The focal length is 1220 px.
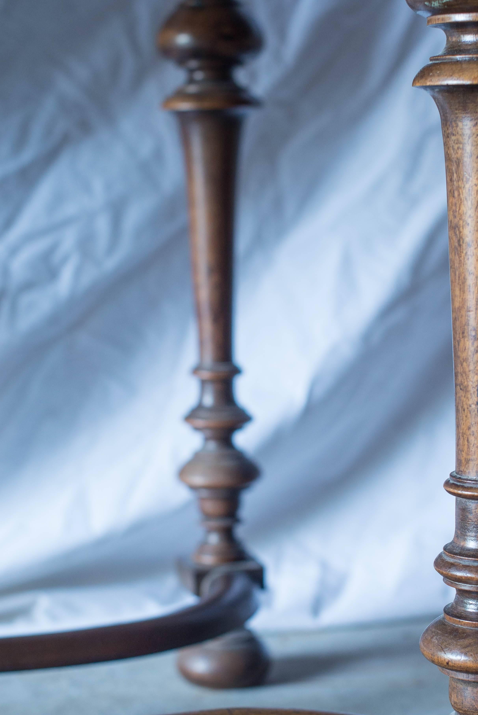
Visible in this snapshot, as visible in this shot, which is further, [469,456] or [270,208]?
[270,208]

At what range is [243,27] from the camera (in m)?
1.06

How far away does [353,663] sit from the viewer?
1.17m

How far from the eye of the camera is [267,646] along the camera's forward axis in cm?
122

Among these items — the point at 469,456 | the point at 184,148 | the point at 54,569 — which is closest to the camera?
the point at 469,456

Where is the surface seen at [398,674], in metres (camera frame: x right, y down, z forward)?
(0.15, 0.30, 1.12)

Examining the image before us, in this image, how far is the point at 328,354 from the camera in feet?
4.49

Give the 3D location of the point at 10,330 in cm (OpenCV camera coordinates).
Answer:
(-25, -3, 136)

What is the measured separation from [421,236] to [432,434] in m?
0.24

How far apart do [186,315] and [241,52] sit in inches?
16.5

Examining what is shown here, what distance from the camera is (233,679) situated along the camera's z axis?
3.55 ft

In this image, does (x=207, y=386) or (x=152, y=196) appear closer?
(x=207, y=386)

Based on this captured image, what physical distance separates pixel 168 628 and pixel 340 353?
0.55 meters

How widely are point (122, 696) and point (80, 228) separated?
21.0 inches

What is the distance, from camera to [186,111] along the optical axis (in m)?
1.06

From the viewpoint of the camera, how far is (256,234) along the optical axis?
1.41 meters

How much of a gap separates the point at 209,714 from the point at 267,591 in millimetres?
525

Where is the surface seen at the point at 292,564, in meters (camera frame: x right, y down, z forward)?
(0.06, 0.24, 1.38)

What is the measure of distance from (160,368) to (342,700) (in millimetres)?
492

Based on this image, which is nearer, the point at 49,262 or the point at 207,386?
the point at 207,386

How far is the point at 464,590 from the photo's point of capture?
628 mm

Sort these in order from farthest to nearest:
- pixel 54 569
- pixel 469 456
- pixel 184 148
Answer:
pixel 54 569
pixel 184 148
pixel 469 456

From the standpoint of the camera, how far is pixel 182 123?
3.53 feet
